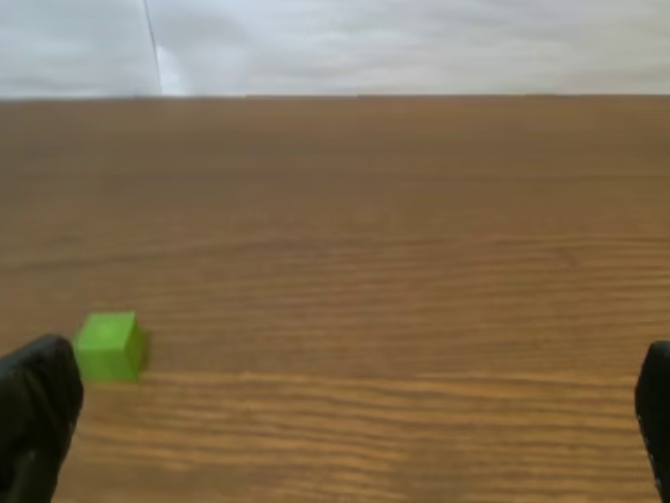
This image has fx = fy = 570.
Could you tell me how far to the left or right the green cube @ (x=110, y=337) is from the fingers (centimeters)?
14.0 to the left
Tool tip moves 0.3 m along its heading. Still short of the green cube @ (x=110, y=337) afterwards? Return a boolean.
false
